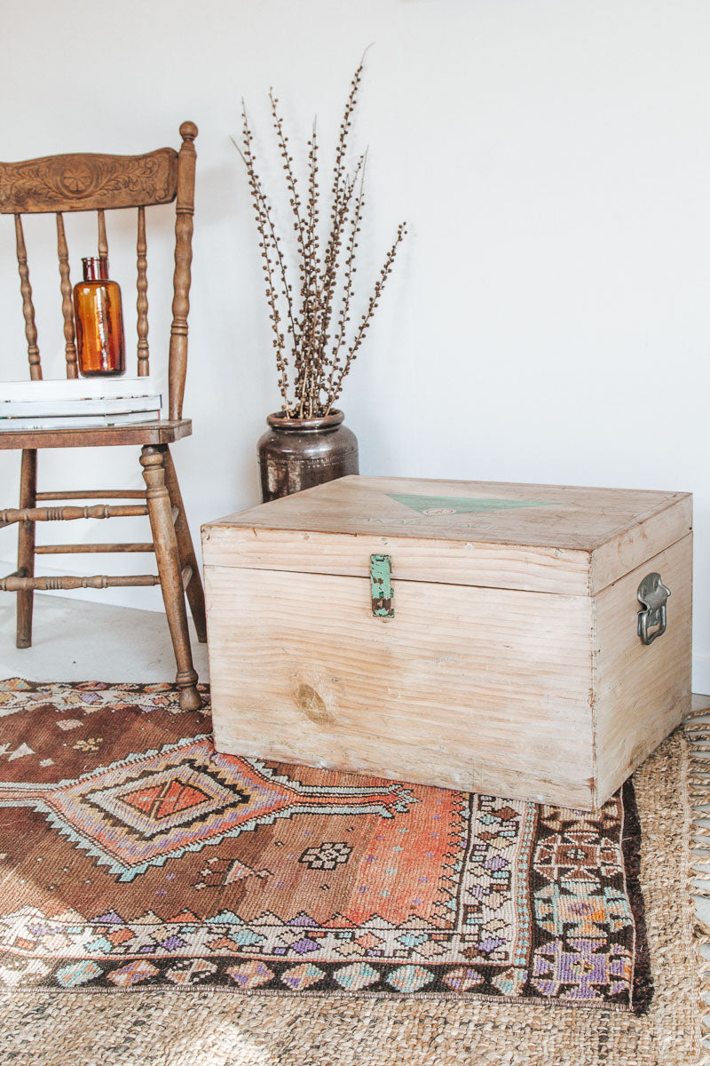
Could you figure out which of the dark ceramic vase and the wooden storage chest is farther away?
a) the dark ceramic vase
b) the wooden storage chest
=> a
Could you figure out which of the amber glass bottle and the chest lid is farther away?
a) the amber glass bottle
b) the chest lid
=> a
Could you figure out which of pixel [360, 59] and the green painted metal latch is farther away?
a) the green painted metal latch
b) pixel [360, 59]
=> b
